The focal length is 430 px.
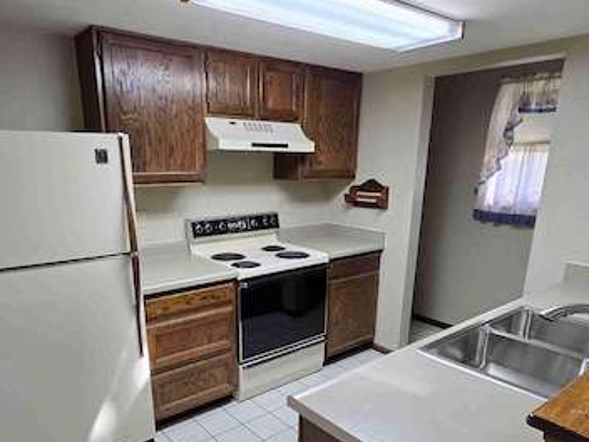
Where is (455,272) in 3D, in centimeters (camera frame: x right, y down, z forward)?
(145, 50, 394)

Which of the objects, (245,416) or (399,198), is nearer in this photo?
(245,416)

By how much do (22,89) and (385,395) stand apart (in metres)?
2.35

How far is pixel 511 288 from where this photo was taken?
11.8ft

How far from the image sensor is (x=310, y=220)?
375 centimetres

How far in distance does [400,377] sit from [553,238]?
1.71 meters

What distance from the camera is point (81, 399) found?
1.86 metres

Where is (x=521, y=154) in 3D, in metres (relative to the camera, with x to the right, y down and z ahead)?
(1.69, -0.45, 3.43)

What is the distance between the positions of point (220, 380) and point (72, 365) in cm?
96

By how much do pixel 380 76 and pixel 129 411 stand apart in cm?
281

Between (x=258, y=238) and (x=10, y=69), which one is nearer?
(x=10, y=69)

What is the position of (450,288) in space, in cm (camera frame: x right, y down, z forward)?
(143, 66, 399)

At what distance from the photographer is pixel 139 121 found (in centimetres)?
242

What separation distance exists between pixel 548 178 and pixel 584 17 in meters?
0.78

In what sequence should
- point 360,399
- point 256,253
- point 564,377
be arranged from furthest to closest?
point 256,253
point 564,377
point 360,399

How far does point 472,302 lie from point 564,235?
1.54 metres

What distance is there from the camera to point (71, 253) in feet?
6.02

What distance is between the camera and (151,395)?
84.0 inches

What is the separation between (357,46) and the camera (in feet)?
8.62

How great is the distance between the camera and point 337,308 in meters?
3.17

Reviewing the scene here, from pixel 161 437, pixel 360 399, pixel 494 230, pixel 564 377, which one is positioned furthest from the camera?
pixel 494 230

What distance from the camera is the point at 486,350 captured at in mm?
1687

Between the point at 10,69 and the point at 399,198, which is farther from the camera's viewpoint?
the point at 399,198
